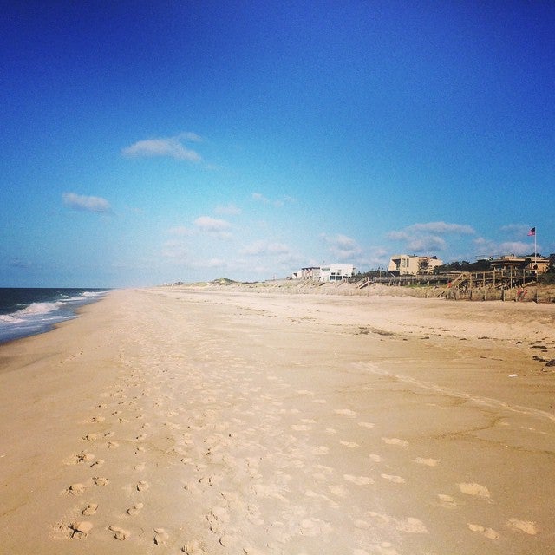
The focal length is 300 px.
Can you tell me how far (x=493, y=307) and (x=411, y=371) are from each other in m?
15.8

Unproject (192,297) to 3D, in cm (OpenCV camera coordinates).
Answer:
(-1369, 327, 4872)

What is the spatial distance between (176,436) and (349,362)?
16.8ft

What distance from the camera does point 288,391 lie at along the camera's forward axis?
19.2 feet

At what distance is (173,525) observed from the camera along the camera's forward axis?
249 centimetres

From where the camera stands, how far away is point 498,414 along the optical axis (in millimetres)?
4609

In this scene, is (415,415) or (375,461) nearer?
(375,461)

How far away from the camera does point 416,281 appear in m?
47.8

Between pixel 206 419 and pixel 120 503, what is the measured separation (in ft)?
6.11

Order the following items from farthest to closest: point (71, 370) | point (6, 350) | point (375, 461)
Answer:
point (6, 350) → point (71, 370) → point (375, 461)

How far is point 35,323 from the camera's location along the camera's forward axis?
19.3m

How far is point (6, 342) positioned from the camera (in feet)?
41.2

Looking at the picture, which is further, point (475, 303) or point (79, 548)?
point (475, 303)

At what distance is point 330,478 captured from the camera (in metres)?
3.13

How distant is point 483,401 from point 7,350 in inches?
560

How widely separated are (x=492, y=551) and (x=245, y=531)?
6.05 ft

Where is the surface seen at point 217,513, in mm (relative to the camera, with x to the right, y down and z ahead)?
(-521, 2044, 2629)

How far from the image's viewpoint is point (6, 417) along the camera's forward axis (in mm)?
4941

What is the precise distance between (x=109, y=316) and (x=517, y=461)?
23.0 meters

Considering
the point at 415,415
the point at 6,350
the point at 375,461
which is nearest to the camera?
the point at 375,461

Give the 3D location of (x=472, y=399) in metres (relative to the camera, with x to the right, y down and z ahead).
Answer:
(3.41, 2.13, 5.32)

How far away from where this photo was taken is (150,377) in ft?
22.0

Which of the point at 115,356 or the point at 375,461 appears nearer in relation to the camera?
the point at 375,461
